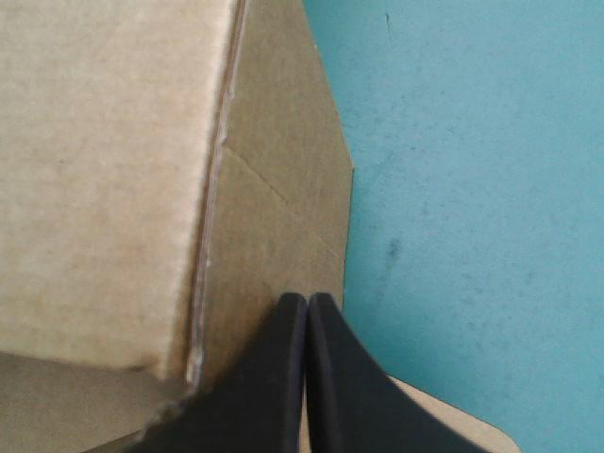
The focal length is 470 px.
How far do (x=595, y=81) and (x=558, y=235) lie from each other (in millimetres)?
90

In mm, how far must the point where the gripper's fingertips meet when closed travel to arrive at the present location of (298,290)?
24

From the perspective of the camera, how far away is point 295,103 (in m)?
0.13

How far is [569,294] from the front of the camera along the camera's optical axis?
0.772ft

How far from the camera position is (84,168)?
0.08 m

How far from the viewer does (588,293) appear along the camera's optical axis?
23.4cm

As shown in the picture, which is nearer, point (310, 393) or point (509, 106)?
point (310, 393)

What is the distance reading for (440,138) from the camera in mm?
270

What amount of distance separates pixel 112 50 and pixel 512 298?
0.730ft

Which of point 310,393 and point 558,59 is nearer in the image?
point 310,393

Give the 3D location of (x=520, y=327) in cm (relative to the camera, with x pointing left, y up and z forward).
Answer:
(-11.0, -6.2, 23.6)

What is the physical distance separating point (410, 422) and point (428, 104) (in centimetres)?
23.5

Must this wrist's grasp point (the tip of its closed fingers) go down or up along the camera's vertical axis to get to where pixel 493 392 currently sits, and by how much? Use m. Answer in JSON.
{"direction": "down", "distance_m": 0.060}

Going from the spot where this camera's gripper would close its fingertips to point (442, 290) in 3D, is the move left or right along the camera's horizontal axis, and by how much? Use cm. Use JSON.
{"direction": "right", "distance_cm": 7.4}

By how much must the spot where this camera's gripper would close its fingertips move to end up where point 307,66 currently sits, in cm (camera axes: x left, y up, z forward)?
(-0.1, 7.5, 2.2)

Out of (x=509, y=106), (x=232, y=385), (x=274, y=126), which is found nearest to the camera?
(x=232, y=385)

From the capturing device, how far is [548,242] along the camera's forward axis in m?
0.24

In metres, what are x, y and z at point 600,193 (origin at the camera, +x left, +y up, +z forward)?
(-0.155, 0.006, 0.244)

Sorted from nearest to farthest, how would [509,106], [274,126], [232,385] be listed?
[232,385] < [274,126] < [509,106]

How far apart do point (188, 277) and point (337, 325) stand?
0.04m

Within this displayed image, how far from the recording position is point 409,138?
0.896 feet

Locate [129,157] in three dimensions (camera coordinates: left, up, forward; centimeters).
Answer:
(3.0, 0.8, 8.3)

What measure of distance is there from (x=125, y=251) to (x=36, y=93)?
0.127ft

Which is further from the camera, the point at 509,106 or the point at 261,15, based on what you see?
the point at 509,106

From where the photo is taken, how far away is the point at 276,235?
0.12 metres

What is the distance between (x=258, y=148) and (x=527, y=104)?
21.6 cm

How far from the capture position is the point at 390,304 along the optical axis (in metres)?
0.25
